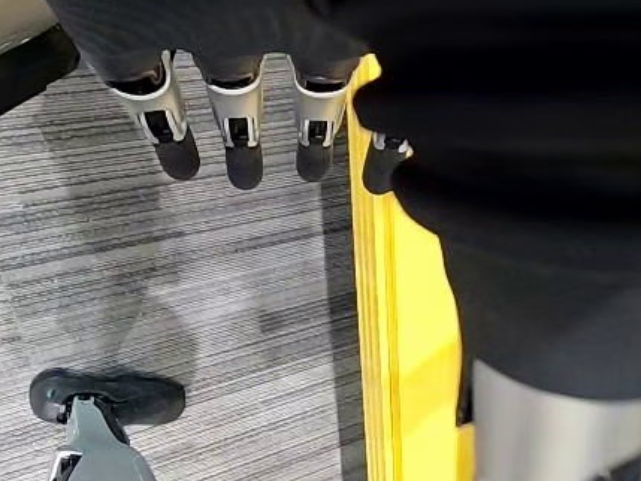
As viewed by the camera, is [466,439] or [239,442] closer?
[466,439]

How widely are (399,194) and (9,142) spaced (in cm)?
55.3

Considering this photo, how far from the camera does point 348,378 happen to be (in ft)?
2.44

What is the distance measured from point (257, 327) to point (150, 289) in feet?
0.53

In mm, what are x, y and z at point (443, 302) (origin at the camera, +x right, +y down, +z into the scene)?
(121, 63, 479)

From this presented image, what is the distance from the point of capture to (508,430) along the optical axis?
7.5 centimetres

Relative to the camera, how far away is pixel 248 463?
2.274 feet

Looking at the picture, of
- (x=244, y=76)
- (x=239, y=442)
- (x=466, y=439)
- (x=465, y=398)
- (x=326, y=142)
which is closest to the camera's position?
(x=465, y=398)

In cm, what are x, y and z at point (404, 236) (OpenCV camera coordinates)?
(7.6, -0.3, 44.5)

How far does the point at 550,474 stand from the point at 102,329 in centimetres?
58.5

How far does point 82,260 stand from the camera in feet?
1.77

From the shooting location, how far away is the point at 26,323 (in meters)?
0.53

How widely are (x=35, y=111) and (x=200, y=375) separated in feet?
1.27

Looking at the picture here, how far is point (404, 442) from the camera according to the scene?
500 millimetres

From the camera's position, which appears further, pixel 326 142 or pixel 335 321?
pixel 335 321

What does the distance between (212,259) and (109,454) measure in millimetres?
272

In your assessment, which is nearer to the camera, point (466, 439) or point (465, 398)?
point (465, 398)

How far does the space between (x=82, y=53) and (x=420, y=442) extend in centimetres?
51.4

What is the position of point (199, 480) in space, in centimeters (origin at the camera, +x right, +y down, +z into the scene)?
(-18.0, 35.8, 66.1)

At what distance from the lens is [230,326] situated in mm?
636

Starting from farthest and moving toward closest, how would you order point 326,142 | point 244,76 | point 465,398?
1. point 326,142
2. point 244,76
3. point 465,398

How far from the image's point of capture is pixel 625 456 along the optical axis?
7.0 cm

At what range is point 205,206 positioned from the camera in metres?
0.59
